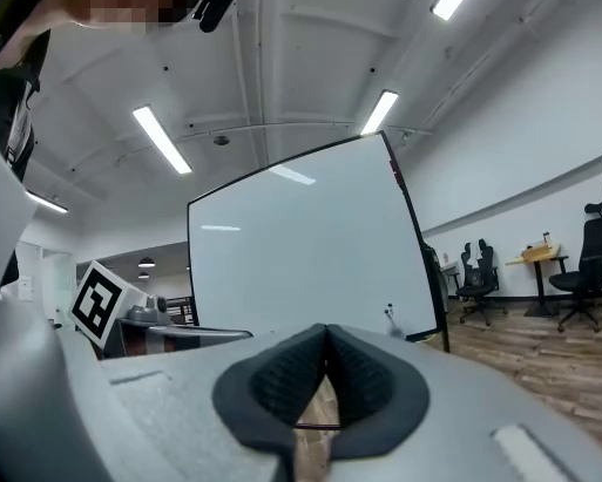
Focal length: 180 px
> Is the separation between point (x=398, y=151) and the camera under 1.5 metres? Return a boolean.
False
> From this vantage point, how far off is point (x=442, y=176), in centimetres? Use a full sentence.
From the viewpoint of this photo, point (x=442, y=176) is 234.4 centimetres away.
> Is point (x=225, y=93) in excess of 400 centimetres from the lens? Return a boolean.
False
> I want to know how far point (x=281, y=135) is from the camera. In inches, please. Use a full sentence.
In camera coordinates, point (x=281, y=135) has a depth of 107.3 inches.
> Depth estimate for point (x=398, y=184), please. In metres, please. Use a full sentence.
From where the picture was taken, point (x=398, y=184) is about 0.637 metres away.
